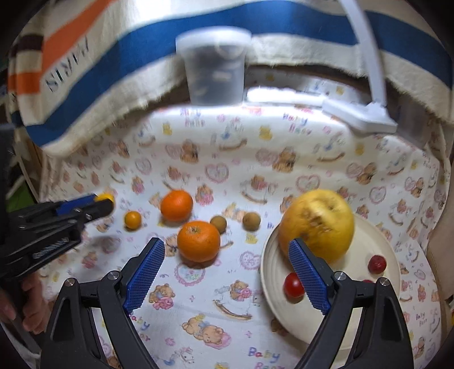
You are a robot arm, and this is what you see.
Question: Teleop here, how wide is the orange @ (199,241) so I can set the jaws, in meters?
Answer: About 0.048m across.

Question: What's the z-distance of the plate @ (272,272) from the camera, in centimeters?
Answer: It's roughly 17.0cm from the lens.

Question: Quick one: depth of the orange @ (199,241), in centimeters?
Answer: The camera is 17.7cm from the orange @ (199,241).

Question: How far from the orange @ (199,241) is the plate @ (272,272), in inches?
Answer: They're about 3.4in apart.

